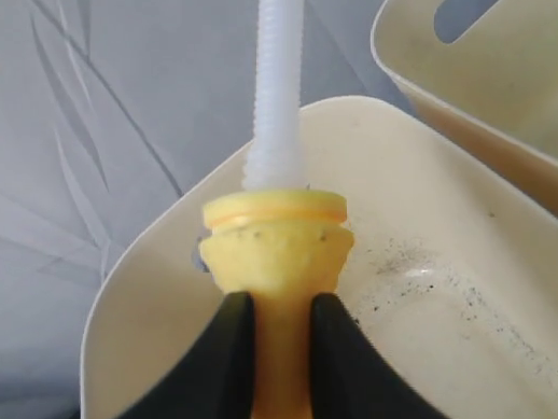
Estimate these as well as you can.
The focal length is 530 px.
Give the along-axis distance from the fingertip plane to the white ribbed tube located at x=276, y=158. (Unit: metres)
0.010 metres
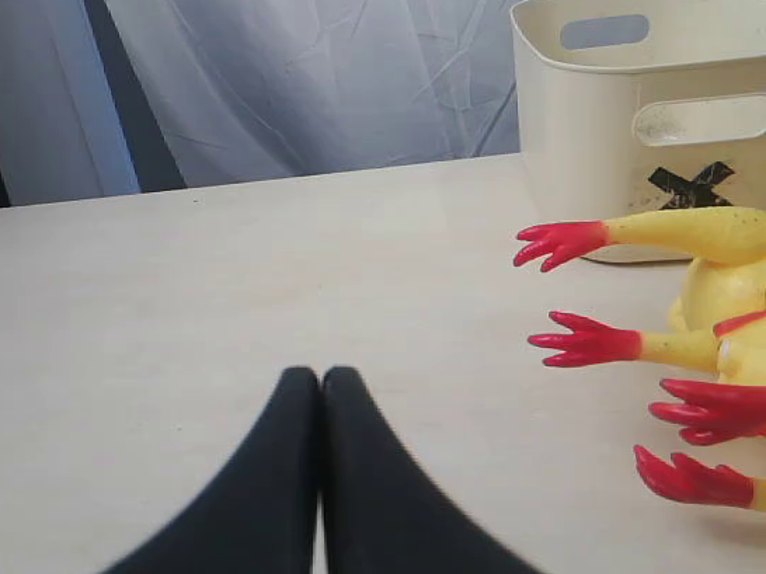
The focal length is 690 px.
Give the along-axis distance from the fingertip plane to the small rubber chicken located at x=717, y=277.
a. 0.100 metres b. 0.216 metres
b. 0.216 metres
